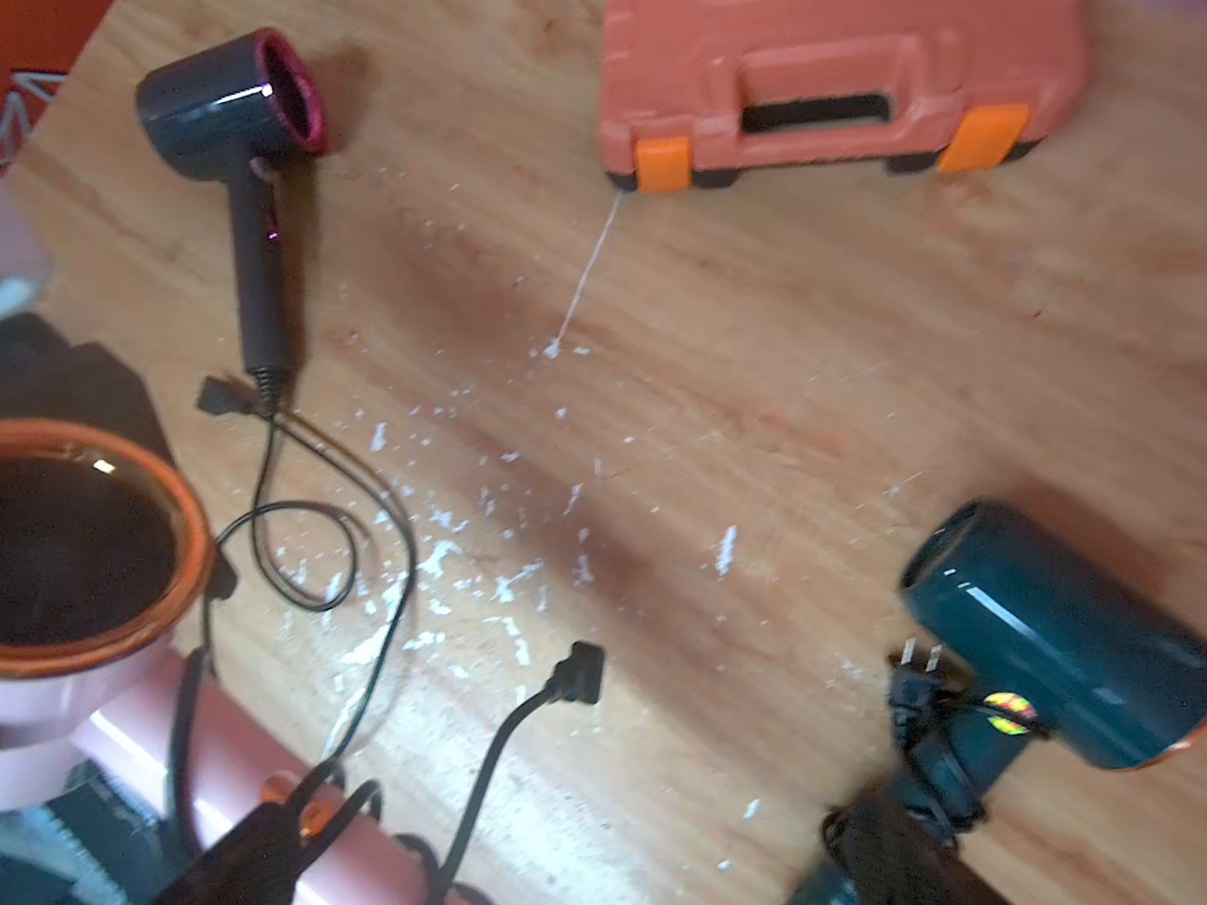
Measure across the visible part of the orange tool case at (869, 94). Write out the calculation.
True size: about 26.5 cm
Edges: (600, 94), (1078, 94)
Apparent size = 1078 - 600 = 478 px
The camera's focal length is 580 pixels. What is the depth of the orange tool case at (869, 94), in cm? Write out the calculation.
Distance = focal length * true size / apparent size = 580 * 26.5 / 478 = 32.2 cm
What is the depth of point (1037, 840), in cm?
30.5
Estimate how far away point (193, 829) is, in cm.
16.7
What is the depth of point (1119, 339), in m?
0.33
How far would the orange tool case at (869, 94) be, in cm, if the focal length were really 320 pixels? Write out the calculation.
Distance = focal length * true size / apparent size = 320 * 26.5 / 478 = 17.7 cm
